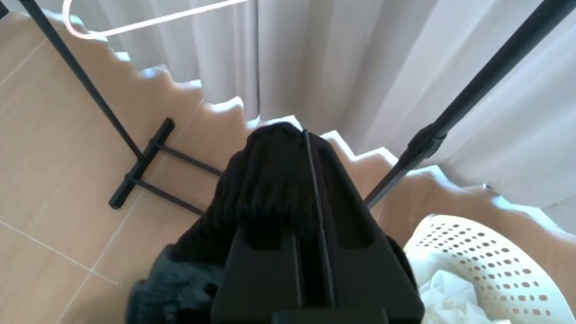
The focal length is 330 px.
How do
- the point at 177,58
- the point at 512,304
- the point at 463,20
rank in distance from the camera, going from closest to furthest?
1. the point at 463,20
2. the point at 512,304
3. the point at 177,58

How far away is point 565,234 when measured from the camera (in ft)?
4.205

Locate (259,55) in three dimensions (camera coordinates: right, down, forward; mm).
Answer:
(-85, -322, 1003)

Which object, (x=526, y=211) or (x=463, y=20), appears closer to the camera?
(x=463, y=20)

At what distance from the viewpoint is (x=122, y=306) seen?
1.060 metres

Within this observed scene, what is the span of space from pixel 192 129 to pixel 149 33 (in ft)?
1.305

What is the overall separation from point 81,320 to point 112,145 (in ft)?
2.067

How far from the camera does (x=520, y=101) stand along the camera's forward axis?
858 mm

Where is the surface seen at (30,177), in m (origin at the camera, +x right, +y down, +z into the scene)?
(-0.972, 0.059, 1.202)

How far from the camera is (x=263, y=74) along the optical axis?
108.7 centimetres

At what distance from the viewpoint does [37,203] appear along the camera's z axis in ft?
3.831

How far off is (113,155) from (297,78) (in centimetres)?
77.3

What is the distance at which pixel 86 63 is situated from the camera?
1.447m

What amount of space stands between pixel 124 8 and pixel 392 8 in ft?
3.005

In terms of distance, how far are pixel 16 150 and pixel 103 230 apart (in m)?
0.503

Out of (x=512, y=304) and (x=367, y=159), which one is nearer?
(x=512, y=304)

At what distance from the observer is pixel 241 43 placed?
3.314 ft

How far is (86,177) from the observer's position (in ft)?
4.022

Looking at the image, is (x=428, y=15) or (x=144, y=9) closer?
(x=428, y=15)

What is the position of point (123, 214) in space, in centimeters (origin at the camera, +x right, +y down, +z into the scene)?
(-59.5, 19.1, 118.4)

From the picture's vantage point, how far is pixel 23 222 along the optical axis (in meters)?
1.133

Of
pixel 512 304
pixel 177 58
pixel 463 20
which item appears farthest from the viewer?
pixel 177 58

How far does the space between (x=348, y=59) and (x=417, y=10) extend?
24.9 cm
